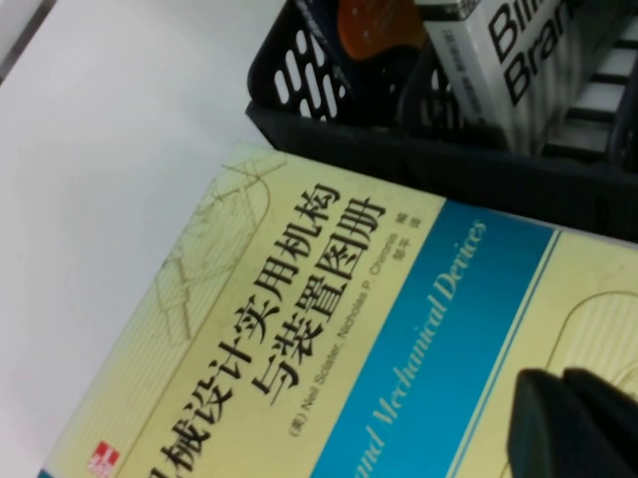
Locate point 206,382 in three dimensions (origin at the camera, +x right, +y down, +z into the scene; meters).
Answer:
(-0.044, 0.053, 0.245)

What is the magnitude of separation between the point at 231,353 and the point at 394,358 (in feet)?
0.23

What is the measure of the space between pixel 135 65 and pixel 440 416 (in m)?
0.40

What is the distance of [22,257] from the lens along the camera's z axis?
0.45m

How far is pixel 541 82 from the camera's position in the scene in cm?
28.7

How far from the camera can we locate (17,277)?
1.450ft

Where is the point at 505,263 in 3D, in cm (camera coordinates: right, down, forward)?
(6.8, 0.4, 21.8)

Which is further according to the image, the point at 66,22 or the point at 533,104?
the point at 66,22

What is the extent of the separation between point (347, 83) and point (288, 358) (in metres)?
0.15

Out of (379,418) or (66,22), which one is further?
(66,22)

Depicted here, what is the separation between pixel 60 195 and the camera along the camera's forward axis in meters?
0.46

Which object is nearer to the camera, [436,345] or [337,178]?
[436,345]

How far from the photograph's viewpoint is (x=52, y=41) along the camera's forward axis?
0.55m

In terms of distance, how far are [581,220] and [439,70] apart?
0.284 feet

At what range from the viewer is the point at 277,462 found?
0.22 metres

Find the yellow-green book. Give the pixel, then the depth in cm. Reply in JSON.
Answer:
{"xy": [329, 330], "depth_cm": 23.3}

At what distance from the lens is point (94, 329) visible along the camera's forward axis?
0.39m

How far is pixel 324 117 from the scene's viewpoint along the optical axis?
1.080ft
